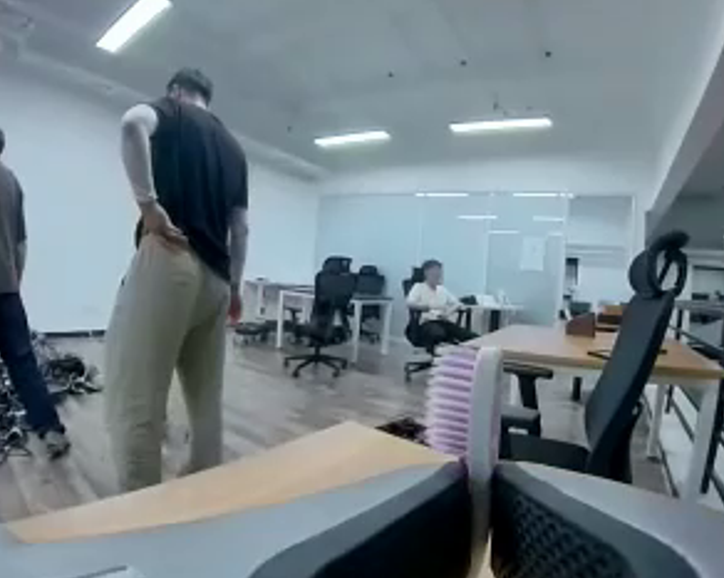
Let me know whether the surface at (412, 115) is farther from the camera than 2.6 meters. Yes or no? Yes
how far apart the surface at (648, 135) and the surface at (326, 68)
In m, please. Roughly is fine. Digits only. 4.4
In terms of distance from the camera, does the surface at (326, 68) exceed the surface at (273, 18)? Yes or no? Yes
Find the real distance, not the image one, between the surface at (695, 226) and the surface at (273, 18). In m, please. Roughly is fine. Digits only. 6.4
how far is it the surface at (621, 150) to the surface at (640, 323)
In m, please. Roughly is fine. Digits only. 4.6
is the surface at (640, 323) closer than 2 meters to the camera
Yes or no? Yes
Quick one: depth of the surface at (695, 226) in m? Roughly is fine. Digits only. 4.2
